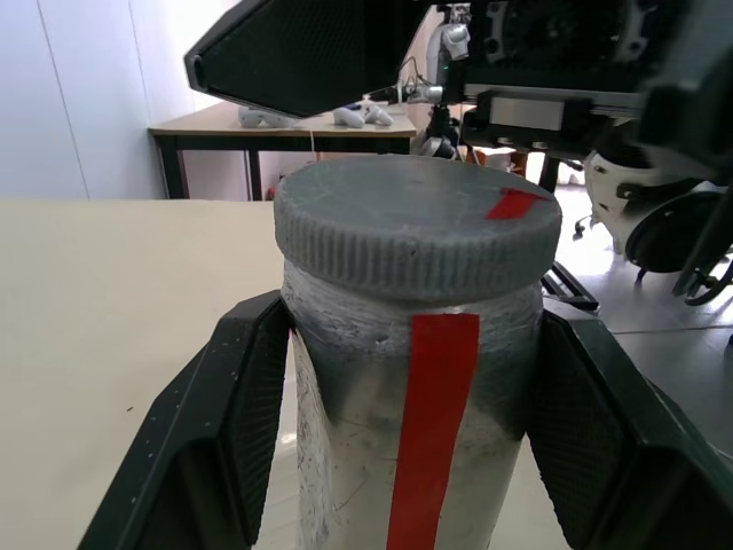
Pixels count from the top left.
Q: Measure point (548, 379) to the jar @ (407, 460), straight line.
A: 2.8 cm
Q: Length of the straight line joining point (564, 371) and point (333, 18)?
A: 8.6 cm
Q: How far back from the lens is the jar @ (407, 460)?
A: 7.4 cm
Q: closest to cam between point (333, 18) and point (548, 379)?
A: point (548, 379)
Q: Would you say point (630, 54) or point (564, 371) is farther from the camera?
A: point (630, 54)
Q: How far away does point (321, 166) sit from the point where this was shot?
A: 9.4 cm
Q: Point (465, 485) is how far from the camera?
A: 8.0 cm
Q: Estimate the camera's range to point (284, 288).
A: 8.5 cm
